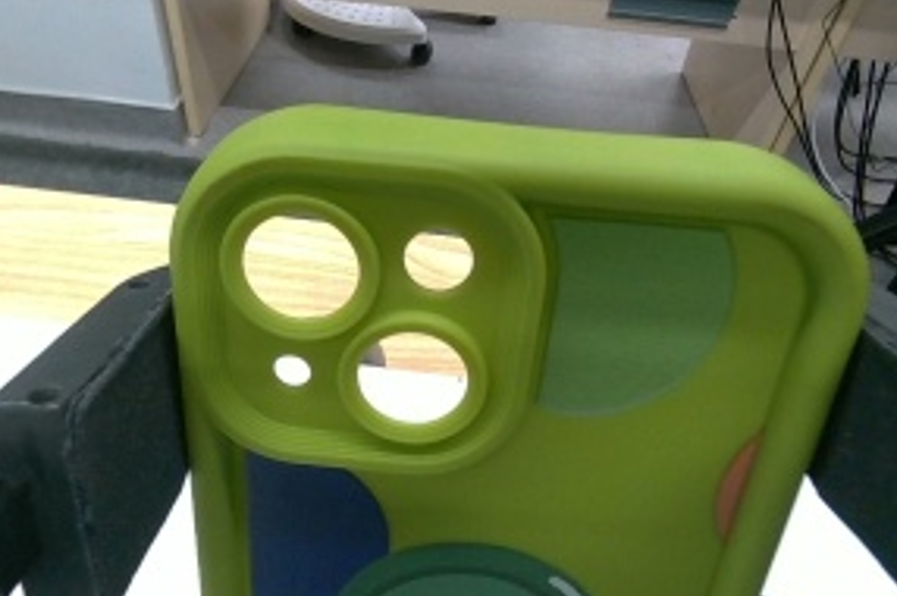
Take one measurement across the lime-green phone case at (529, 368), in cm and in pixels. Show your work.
Physical size ≈ 7.6 cm
Edges: (183, 368), (838, 368)
Apparent size = 838 - 183 = 655 px
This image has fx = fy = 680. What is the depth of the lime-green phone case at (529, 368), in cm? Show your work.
Depth = focal length × physical size / apparent size = 680 × 7.6 / 655 = 7.9 cm
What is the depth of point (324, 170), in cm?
7.0
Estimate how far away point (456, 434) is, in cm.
8.2
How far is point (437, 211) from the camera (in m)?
0.074
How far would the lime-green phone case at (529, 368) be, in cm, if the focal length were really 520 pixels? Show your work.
Depth = focal length × physical size / apparent size = 520 × 7.6 / 655 = 6.0 cm
